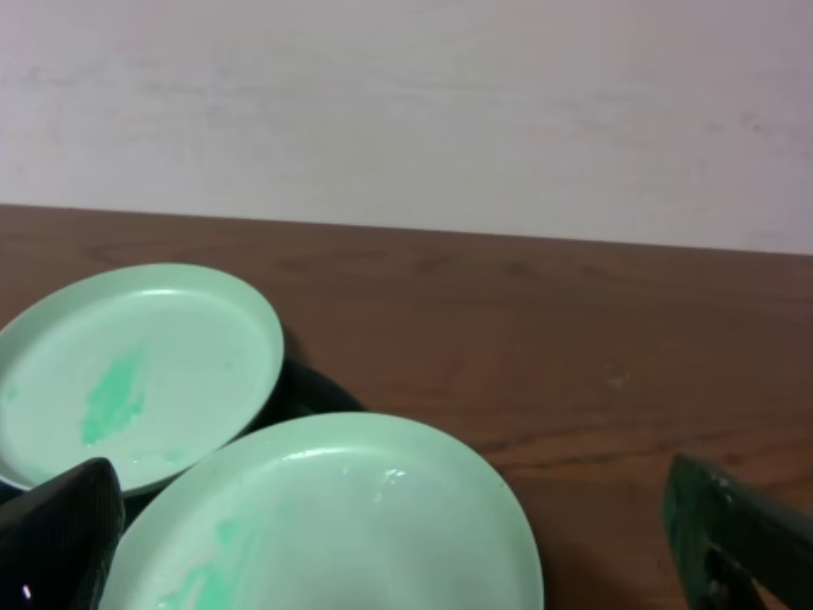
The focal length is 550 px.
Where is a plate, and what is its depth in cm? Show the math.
Location: (346, 510)
Endpoints: (144, 511), (522, 511)
Size in the image = 522 - 144 = 378 px
Real size ≈ 17.8 cm
Depth = focal length * real size / size in the image = 550 * 17.8 / 378 = 25.9 cm
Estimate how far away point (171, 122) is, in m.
0.57
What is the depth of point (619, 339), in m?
0.44
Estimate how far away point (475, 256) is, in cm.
55.7
